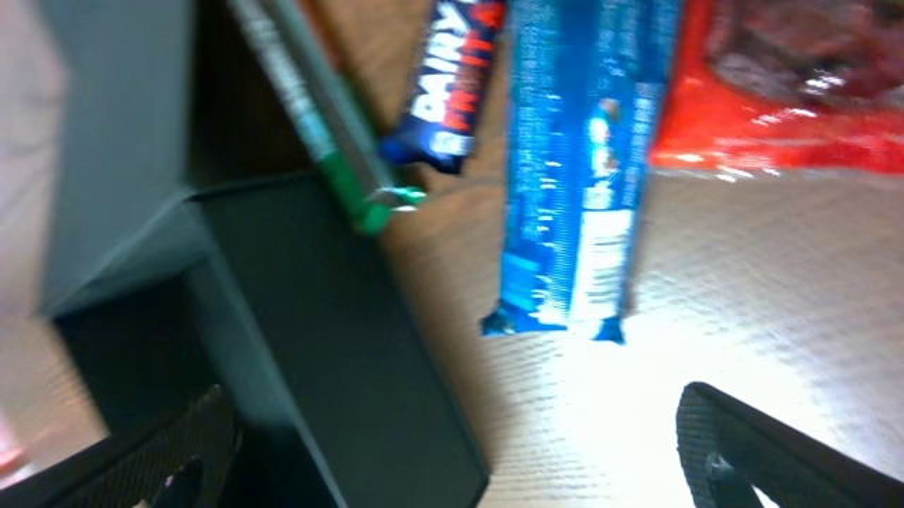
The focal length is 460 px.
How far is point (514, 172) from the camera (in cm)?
14.3
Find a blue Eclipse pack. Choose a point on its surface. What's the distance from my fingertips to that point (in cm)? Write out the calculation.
Where the fingertips would meet: pixel (447, 420), depth ~ 9.5 cm
Blue Eclipse pack: pixel (595, 44), depth ~ 12.0 cm
Forward = object depth - fingertip depth = 12.0 - 9.5 = 2.5 cm
Right of the fingertips ~ 3.9 cm
Down from the fingertips ~ -9.0 cm
Total distance = sqrt(forward**2 + right**2 + down**2) = sqrt(2.5**2 + 3.9**2 + (-9.0)**2) = 10.1 cm
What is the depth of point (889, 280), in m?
0.14
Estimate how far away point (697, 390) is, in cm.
8.8
